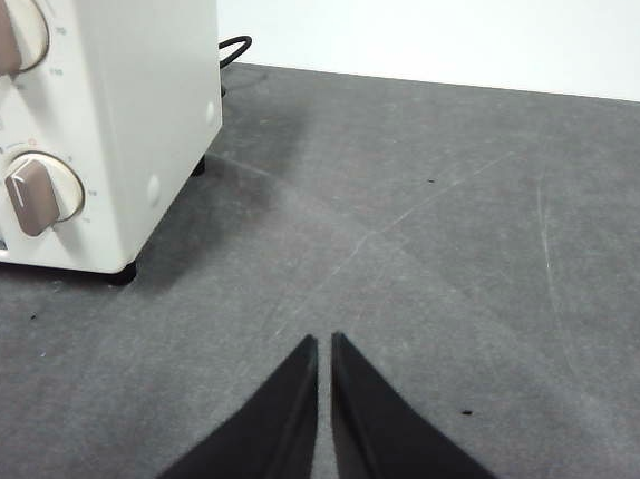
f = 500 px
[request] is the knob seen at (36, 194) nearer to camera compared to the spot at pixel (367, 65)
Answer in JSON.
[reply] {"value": true}
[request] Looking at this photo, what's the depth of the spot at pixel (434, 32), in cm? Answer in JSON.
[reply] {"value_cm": 64.3}
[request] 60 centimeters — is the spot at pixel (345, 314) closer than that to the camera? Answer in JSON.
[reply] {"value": true}
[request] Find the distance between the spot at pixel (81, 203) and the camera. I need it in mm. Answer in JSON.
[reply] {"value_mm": 245}
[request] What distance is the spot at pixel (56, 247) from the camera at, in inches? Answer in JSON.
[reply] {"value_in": 10.3}
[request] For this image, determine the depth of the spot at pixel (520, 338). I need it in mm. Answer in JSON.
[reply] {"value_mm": 292}
